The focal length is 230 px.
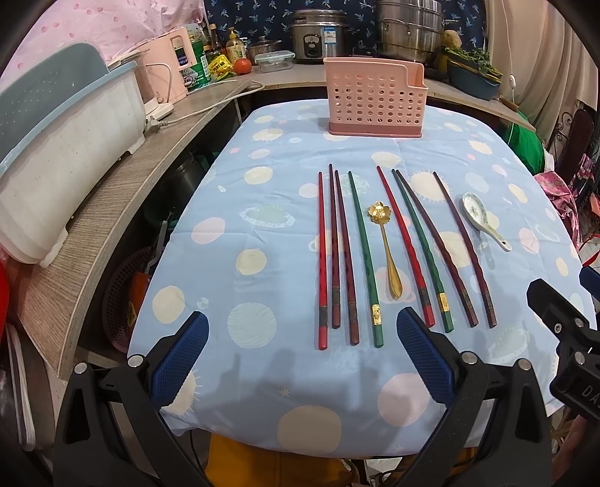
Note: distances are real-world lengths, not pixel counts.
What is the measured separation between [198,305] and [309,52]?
940 millimetres

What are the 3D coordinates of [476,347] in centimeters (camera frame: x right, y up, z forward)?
(16.9, -10.1, 15.7)

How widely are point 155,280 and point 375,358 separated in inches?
10.35

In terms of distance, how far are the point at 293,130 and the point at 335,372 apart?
0.42 m

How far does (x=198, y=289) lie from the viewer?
0.760ft

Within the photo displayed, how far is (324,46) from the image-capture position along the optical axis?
646mm

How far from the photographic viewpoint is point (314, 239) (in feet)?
0.84

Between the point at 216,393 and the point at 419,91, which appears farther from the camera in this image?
the point at 419,91

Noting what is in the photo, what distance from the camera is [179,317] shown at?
8.39 inches

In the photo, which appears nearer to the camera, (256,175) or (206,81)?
(256,175)

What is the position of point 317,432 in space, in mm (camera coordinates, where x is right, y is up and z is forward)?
(14, -153, 140)

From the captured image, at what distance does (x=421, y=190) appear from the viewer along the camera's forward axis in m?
0.28

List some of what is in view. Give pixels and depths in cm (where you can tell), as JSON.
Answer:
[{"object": "pink appliance", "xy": [165, 67]}, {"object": "gold flower spoon", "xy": [386, 251], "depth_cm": 23.5}, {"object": "pink perforated utensil holder", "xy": [376, 98], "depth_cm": 32.4}, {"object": "white ceramic spoon", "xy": [484, 221], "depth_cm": 23.4}, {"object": "white dish rack", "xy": [68, 165]}, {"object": "blue dotted cloth", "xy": [263, 262], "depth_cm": 24.4}]

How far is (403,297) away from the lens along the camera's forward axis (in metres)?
0.20

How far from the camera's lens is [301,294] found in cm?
21.8

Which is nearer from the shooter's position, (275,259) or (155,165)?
(275,259)

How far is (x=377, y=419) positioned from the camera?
14.0 cm

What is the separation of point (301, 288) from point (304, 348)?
0.06m
